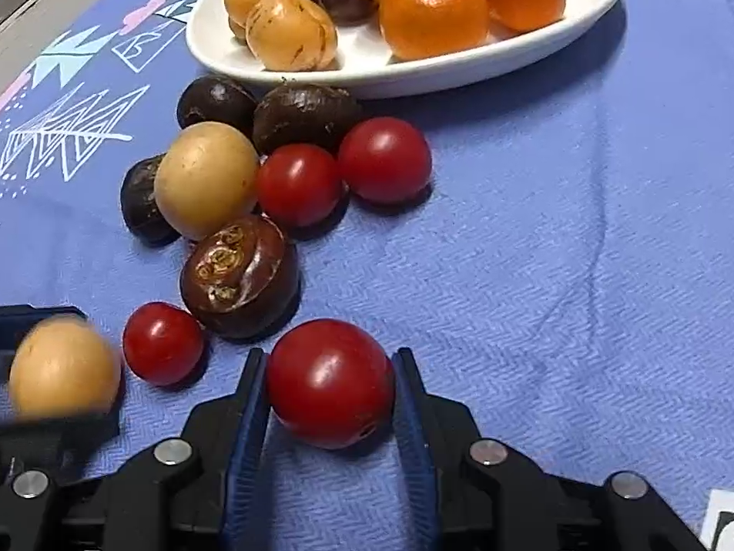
how wide would u say the red tomato at (328, 373) is
(in meters) Just the number. Answer: 0.030
How far off is the red tomato at (328, 373) from whoever took this picture? (in meters) Just the number. Answer: 0.104
